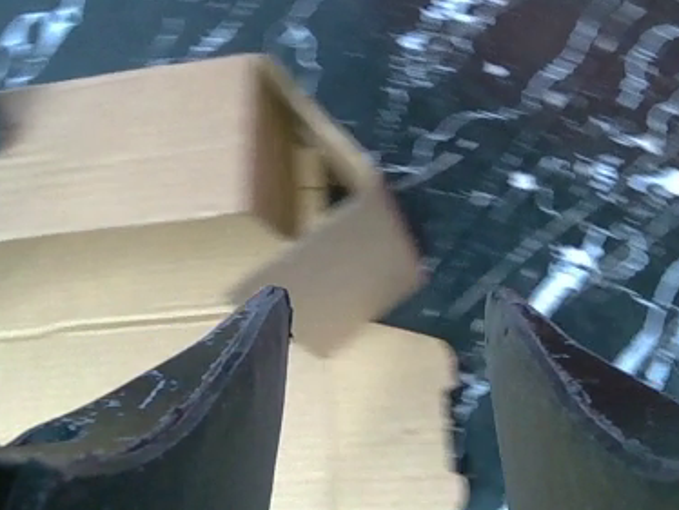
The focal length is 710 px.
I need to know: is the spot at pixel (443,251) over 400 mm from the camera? nope
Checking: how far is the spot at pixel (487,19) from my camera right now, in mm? 284 mm
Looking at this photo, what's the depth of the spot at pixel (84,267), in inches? 11.8 in
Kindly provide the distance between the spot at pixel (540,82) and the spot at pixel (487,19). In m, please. 0.036 m
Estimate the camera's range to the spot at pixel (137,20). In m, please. 0.327 m
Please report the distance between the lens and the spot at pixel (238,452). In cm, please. 10.2 cm
